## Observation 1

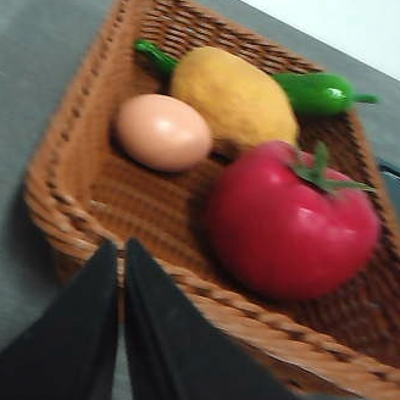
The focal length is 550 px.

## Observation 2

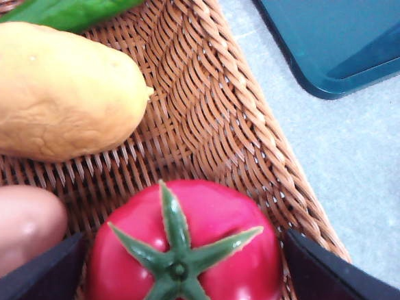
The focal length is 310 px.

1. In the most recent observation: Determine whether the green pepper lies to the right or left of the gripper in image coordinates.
Left
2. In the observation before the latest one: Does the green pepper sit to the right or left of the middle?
Right
